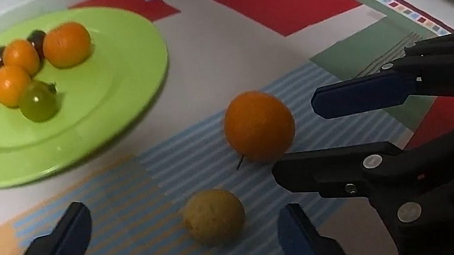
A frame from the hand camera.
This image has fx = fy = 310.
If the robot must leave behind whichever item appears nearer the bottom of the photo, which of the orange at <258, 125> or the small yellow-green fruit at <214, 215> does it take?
the orange
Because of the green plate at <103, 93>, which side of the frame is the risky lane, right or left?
left
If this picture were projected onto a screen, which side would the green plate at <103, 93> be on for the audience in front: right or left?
left
